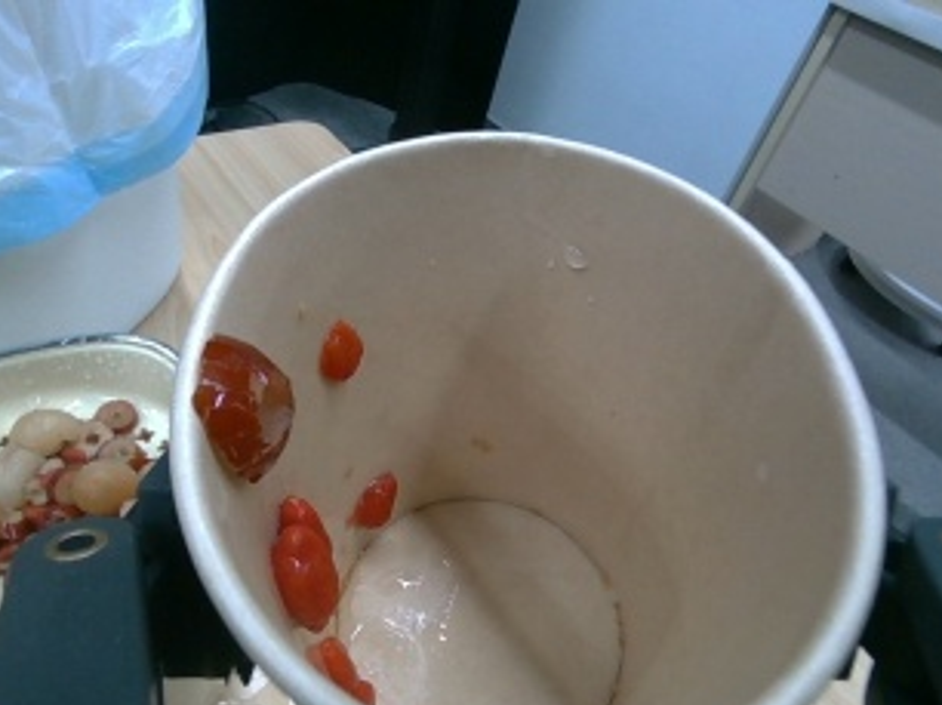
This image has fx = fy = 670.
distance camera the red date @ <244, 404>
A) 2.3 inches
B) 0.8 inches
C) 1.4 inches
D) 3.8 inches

D) 3.8 inches

